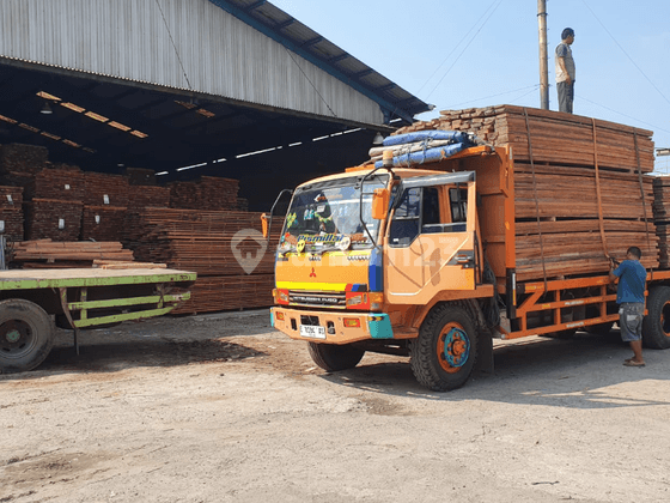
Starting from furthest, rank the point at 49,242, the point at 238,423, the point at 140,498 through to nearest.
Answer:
the point at 49,242
the point at 238,423
the point at 140,498

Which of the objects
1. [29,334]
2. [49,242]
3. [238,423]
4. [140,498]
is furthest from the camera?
[49,242]

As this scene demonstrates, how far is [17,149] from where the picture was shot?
1591cm

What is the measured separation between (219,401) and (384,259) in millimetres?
2355

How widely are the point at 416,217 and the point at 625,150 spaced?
15.2 feet

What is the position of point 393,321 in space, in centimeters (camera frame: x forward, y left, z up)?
(742, -64, -77)

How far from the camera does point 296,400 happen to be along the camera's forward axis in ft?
23.7

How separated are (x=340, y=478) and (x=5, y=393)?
194 inches

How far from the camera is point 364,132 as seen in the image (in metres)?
20.1

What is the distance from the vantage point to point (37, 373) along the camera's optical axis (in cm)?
914

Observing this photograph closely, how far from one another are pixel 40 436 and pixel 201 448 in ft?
5.26

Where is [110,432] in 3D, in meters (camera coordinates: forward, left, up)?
(6.00, 1.99, -1.61)

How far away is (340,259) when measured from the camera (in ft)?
24.9

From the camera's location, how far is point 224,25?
16274mm

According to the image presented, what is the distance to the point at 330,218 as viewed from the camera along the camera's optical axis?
7.94m

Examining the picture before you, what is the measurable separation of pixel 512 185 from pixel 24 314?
664 cm

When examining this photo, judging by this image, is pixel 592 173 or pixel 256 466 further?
pixel 592 173

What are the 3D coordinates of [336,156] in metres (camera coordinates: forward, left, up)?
(22.69, -0.06, 3.21)

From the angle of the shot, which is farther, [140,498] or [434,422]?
[434,422]

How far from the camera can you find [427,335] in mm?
7451

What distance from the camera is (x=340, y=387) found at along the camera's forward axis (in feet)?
26.2

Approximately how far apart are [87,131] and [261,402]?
17.6 meters

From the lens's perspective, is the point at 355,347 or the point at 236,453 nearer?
the point at 236,453
